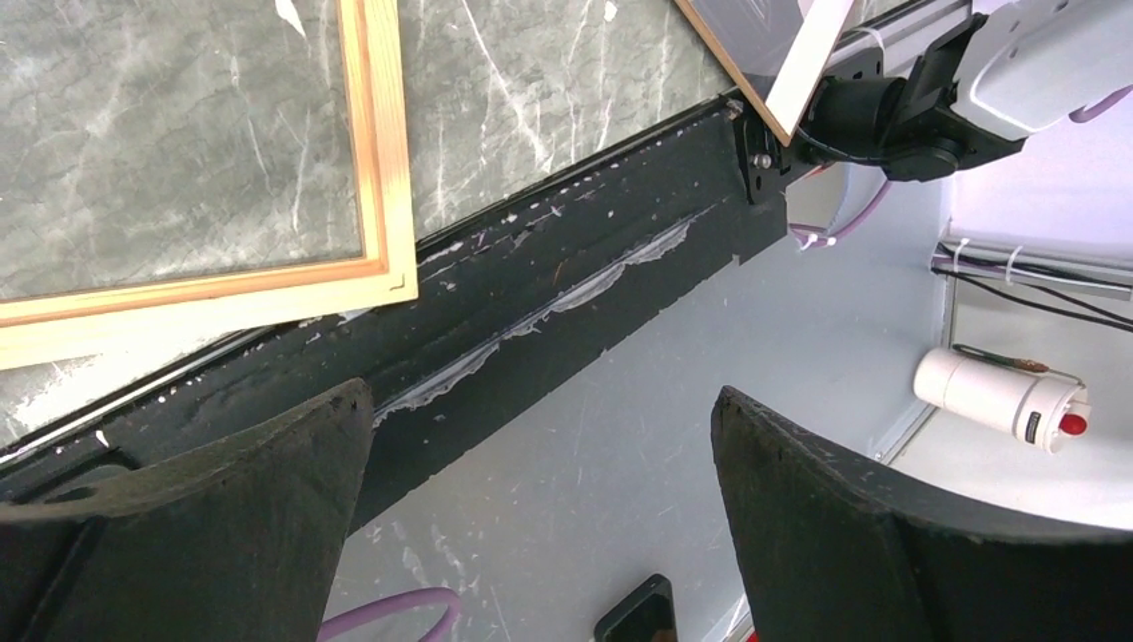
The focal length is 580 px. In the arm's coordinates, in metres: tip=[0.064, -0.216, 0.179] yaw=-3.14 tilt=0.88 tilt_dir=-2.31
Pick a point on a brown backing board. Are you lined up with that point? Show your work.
Brown backing board: pixel (76, 324)
Spot straight below the gripper: (337, 286)
Gap right in the picture ≈ -0.096 m
Gap up in the picture ≈ -0.006 m
Picture right, in the arm's axes = (cos(yaw), sin(yaw)) = (cos(-3.14), sin(-3.14)) = (-1.000, -0.002)
Picture up, in the arm's axes = (-sin(yaw), cos(yaw)) = (0.002, -1.000)
Move = gap right × picture right + gap up × picture up = -0.096 × (-1.000, -0.002) + (-0.006) × (0.002, -1.000) = (0.096, 0.006) m
Target = tip + move = (0.064, -0.216) + (0.096, 0.006) = (0.160, -0.210) m
Length of the move = √(0.096² + 0.006²) = 0.096 m
Lined up (within 0.02 m)? 0.096 ≥ 0.02, so no
